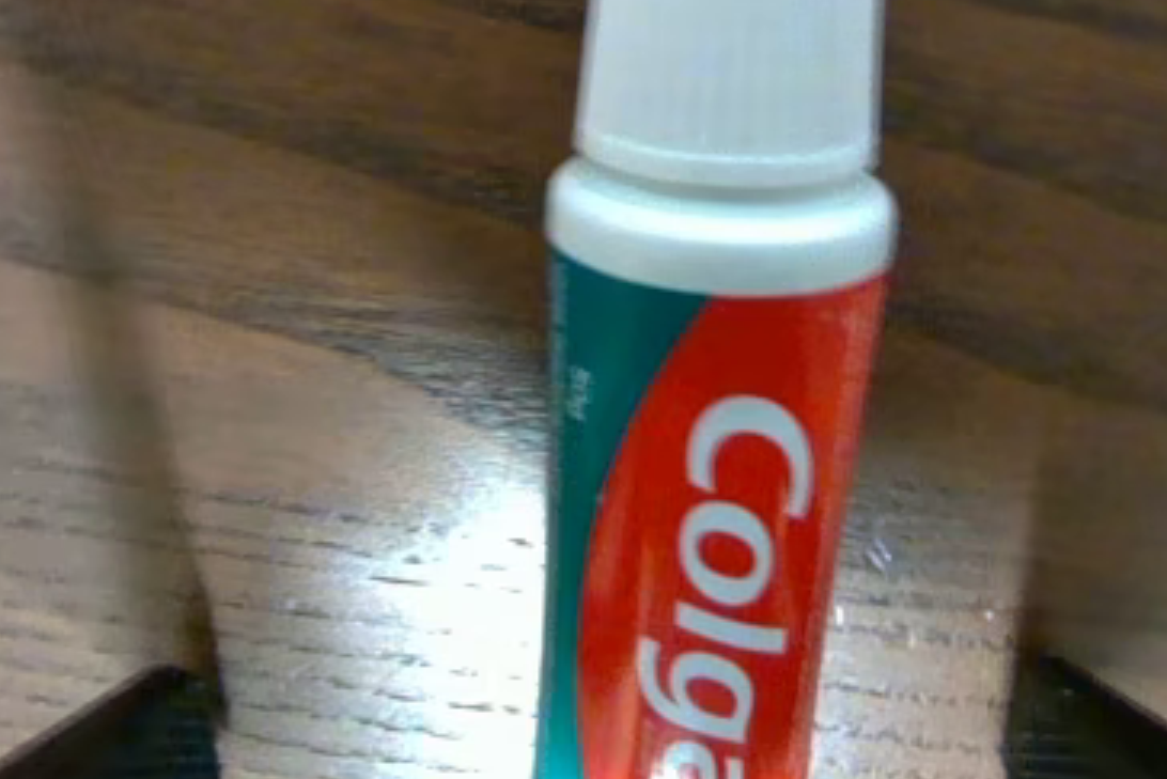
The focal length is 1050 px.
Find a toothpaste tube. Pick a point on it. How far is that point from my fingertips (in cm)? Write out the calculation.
Where the fingertips would meet: pixel (573, 717), depth ≈ 9.5 cm
Toothpaste tube: pixel (722, 216), depth ≈ 5.8 cm
Forward = object depth - fingertip depth = 5.8 - 9.5 = -3.7 cm
Right of the fingertips ≈ 0.9 cm
Down from the fingertips ≈ -4.1 cm
Total distance = sqrt(forward^2 + right^2 + down^2) = sqrt((-3.7)^2 + 0.9^2 + (-4.1)^2) = 5.6 cm
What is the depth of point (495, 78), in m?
0.076
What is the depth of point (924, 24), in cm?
7.4
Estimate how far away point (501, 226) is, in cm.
8.0
